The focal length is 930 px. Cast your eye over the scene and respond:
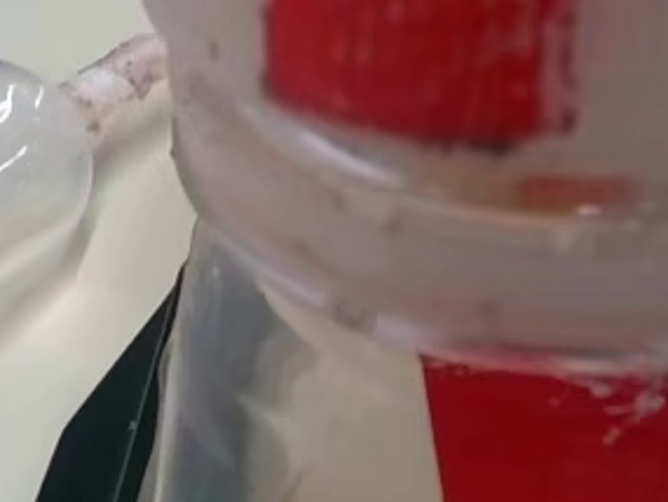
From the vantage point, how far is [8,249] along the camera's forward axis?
25.7 centimetres

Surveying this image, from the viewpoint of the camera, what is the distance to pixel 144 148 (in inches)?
12.72

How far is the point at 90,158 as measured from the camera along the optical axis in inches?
10.92

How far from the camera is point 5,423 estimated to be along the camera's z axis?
25.2 centimetres

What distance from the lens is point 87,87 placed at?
0.917 ft

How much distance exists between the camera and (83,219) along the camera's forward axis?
0.302m
